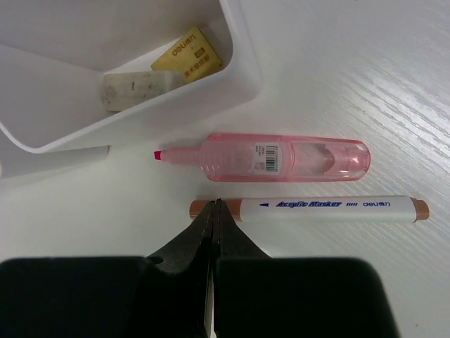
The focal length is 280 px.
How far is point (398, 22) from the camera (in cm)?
13.1
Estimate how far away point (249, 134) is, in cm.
14.9
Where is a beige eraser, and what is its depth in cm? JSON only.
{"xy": [127, 89], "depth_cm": 14.3}
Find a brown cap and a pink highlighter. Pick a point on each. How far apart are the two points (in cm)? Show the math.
Brown cap: at (422, 210), depth ~ 13.7 cm
Pink highlighter: at (228, 158), depth ~ 14.7 cm
Offset in the image plane ~ 10.0 cm
Depth offset = 14.7 - 13.7 = 1.0 cm
Distance = sqrt(offset in the image plane**2 + depth offset**2) = sqrt(10.0**2 + 1.0**2) = 10.0 cm
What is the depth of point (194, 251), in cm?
8.2
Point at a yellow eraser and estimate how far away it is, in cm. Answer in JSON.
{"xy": [191, 56], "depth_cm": 14.0}
